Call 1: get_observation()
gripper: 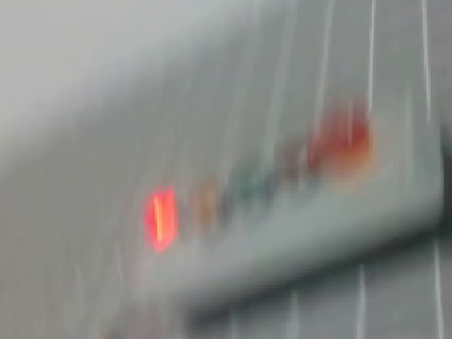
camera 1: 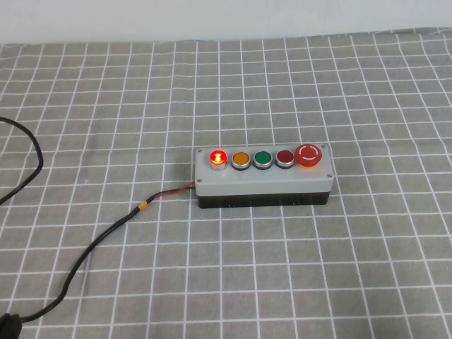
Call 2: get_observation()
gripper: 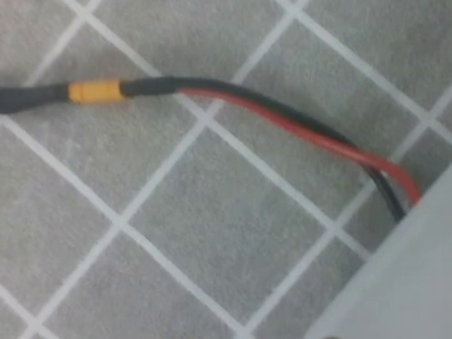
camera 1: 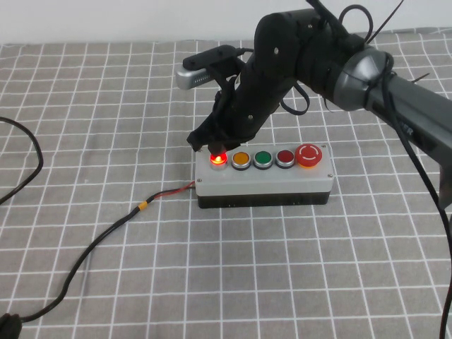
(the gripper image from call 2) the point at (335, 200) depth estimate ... 0.226 m
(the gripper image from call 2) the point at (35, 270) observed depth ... 0.248 m
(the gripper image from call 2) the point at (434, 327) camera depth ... 0.151 m
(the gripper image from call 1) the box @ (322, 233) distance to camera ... 0.433 m
